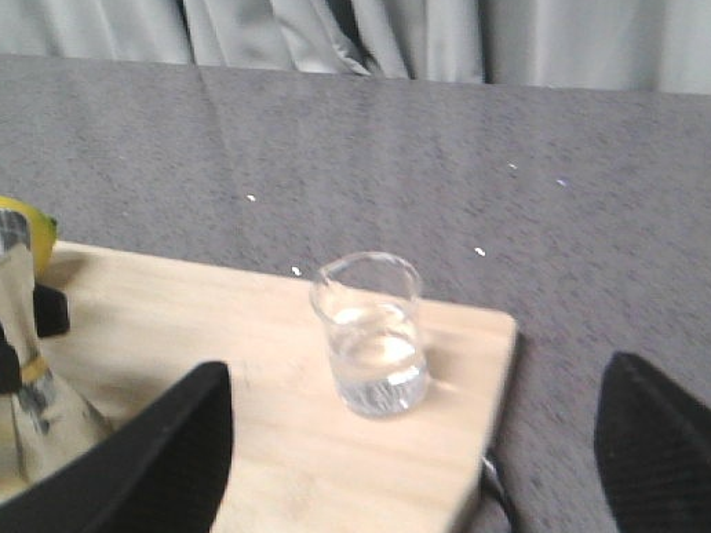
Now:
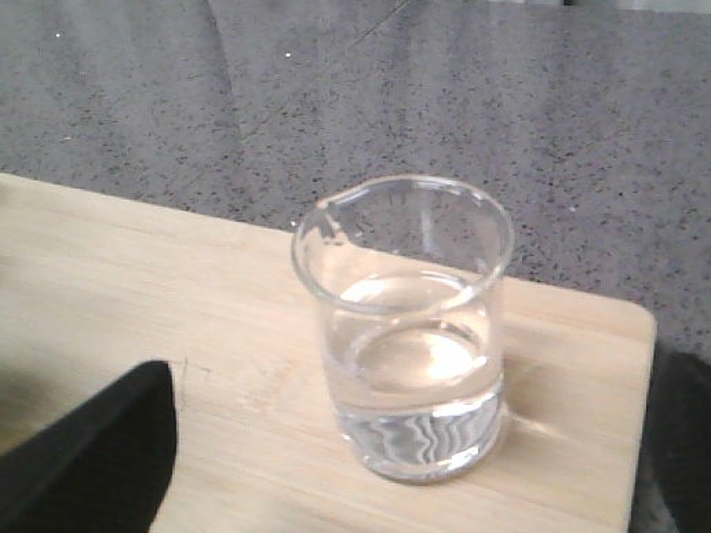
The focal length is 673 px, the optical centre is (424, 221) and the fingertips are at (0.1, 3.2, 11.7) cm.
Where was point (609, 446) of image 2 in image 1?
[482, 393]
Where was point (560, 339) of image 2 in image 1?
[459, 337]
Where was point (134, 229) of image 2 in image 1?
[195, 282]
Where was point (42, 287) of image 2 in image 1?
[145, 324]
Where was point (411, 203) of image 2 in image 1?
[370, 268]
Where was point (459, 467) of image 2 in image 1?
[402, 409]
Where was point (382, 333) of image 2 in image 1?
[358, 339]
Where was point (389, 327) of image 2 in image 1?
[361, 335]
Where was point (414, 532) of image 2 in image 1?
[380, 442]
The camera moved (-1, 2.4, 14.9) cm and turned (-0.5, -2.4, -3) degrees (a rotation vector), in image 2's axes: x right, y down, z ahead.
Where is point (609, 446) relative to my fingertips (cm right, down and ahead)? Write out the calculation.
Match in image 1: (482, 393)
Lens distortion: small
Without the rotation = (482, 393) rotated by (0.5, 2.4, 3) degrees = (501, 391)
Disparity in x = 501 - 609 = -108 px
Pixels from centre = 501 - 424 = 77 px
Depth = (focal length * move right - pixels from centre * move ahead) / disparity = (673 * (-1) - 77 * 14.9) / (-108) = (-673 - 1147.3) / (-108) = -1820.3 / (-108) = 16.9 cm
Right of the camera = (x - centre x) * depth / focal length = (609 - 424) * 16.9 / 673 = 4.6 cm
Down from the camera = (y - centre y) * depth / focal length = (446 - 221) * 16.9 / 673 = 5.7 cm
Offset = (right, down, depth) - fingertips = (4.6, 5.7, 16.9) - (0.1, 3.2, 11.7) = (4.5, 2.5, 5.2) cm
Between the fingers? no
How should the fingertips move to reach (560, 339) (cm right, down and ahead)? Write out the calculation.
Match in image 1: (459, 337)
Lens distortion: small
Without the rotation = (459, 337) rotated by (0.5, 2.4, 3) degrees = (481, 334)
Disparity in x = 481 - 560 = -79 px
Pixels from centre = 481 - 424 = 57 px
Depth = (focal length * move right - pixels from centre * move ahead) / disparity = (673 * (-1) - 57 * 14.9) / (-79) = (-673 - 849.3) / (-79) = -1522.3 / (-79) = 19.3 cm
Right of the camera = (x - centre x) * depth / focal length = (560 - 424) * 19.3 / 673 = 3.9 cm
Down from the camera = (y - centre y) * depth / focal length = (339 - 221) * 19.3 / 673 = 3.4 cm
Offset = (right, down, depth) - fingertips = (3.9, 3.4, 19.3) - (0.1, 3.2, 11.7) = (3.8, 0.2, 7.6) cm
Between the fingers? no
